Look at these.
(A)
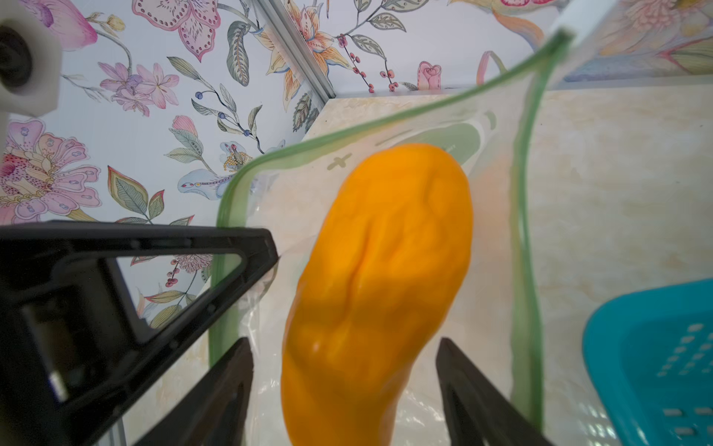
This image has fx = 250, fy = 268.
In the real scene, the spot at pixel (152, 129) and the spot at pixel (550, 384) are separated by 0.602 m, point to point.
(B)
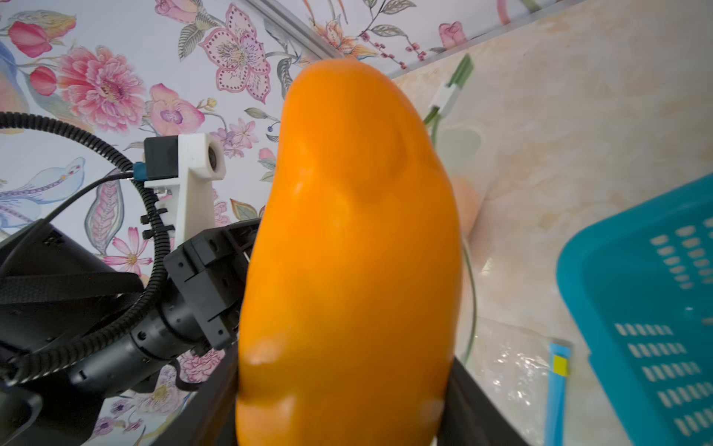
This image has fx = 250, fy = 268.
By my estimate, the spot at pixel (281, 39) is 0.576 m from the camera.
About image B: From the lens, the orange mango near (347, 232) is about 0.064 m away.
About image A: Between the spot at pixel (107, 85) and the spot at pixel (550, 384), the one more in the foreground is the spot at pixel (550, 384).
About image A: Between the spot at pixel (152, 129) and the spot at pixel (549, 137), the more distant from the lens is the spot at pixel (152, 129).
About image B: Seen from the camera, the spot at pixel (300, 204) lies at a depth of 0.067 m.
